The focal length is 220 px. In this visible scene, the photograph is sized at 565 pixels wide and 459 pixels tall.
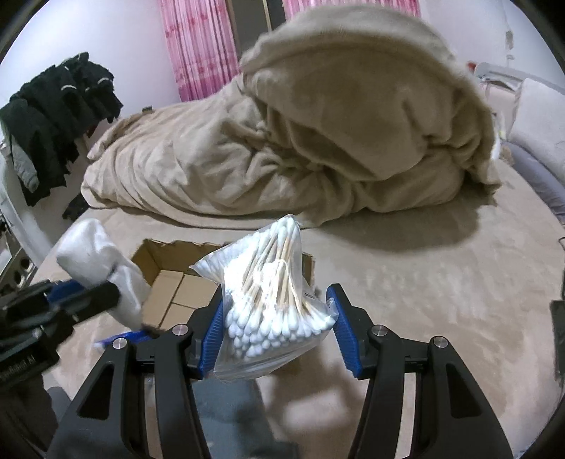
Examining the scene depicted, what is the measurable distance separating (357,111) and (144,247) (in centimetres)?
34.5

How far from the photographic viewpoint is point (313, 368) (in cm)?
20.3

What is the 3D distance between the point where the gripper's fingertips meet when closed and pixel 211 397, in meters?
0.138

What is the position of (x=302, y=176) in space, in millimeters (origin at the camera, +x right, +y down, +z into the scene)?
(40, -95, 368)

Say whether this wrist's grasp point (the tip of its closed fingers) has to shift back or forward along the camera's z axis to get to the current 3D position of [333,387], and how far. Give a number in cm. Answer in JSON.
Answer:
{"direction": "forward", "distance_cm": 5.3}

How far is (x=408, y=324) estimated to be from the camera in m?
0.217

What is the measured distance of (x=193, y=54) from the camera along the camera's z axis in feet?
6.222

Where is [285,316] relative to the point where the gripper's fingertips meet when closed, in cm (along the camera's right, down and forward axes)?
(0.2, 0.4, -3.1)

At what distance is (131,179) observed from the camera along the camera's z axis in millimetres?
451

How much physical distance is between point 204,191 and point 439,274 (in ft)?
1.374

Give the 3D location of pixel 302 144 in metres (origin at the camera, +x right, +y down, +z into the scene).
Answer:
(0.035, -0.131, 0.311)

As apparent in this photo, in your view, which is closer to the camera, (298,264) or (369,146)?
(298,264)

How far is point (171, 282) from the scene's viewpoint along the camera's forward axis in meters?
0.304

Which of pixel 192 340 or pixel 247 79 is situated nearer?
pixel 192 340

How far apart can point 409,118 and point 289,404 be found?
34.1cm

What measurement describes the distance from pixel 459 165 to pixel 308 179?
0.342m

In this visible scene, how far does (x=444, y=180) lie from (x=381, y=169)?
0.180 meters

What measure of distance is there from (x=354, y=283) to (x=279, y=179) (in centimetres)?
20.6

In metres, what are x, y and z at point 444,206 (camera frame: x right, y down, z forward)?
(0.361, -0.056, 0.375)

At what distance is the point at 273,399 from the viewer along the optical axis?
0.591 ft

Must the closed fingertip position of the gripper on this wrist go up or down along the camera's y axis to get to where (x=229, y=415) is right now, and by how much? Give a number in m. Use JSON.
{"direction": "down", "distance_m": 0.132}

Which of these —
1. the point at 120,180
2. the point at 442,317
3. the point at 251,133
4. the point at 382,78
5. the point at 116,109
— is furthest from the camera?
the point at 116,109

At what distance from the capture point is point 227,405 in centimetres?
14.9

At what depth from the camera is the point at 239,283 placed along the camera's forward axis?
11.0cm

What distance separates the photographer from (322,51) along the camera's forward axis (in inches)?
6.55

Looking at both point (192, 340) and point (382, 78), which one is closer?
point (192, 340)

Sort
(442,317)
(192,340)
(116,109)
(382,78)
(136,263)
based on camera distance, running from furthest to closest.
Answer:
(116,109) > (136,263) > (442,317) > (382,78) > (192,340)
